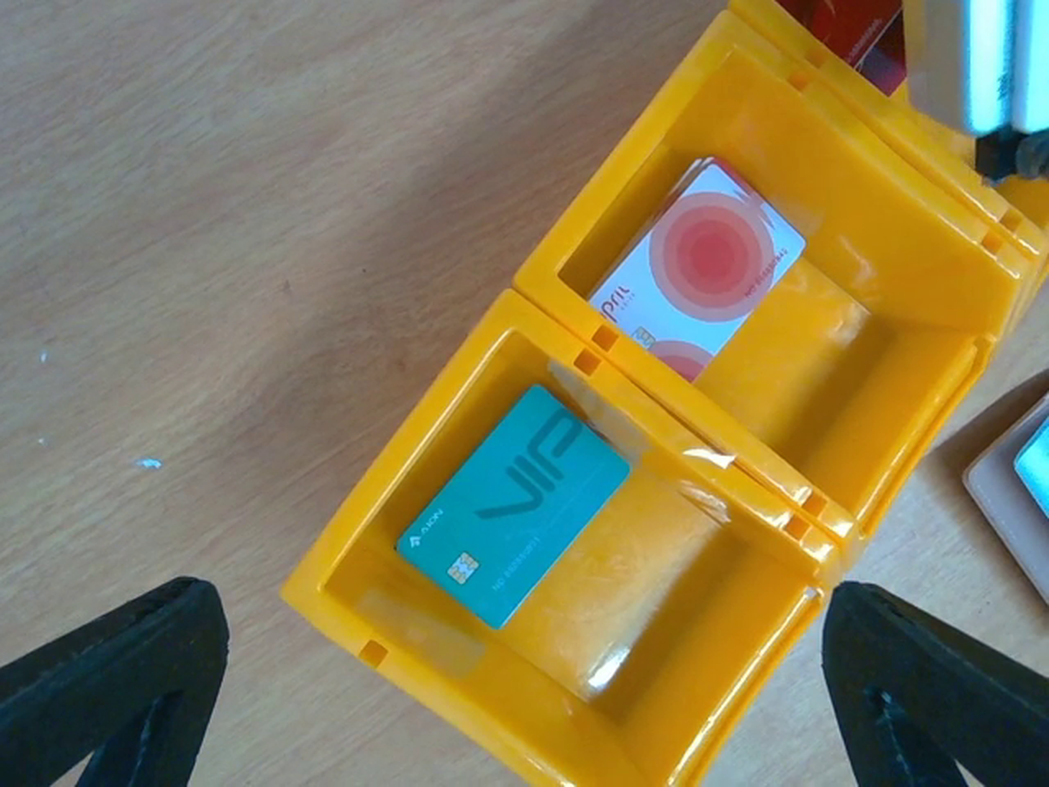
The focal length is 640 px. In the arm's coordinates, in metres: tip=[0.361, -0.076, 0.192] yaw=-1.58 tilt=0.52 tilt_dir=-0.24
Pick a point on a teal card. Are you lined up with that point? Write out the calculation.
Teal card: at (541, 476)
Spot straight below the gripper: (474, 494)
Offset right in the image: about 0.027 m
Offset up in the image: about 0.007 m
Image right, in the arm's axes = (cos(yaw), sin(yaw)) = (cos(-1.58), sin(-1.58)) = (-0.009, -1.000)
Image up, in the arm's axes = (-sin(yaw), cos(yaw)) = (1.000, -0.009)
Move = offset right * image right + offset up * image up = 0.027 * (-0.009, -1.000) + 0.007 * (1.000, -0.009) = (0.007, -0.027) m
Target = tip + move = (0.361, -0.076) + (0.007, -0.027) = (0.368, -0.103) m
Distance to move = sqrt(0.007^2 + (-0.027)^2) = 0.028 m
Lined up (within 0.02 m)? 0.028 >= 0.02, so no
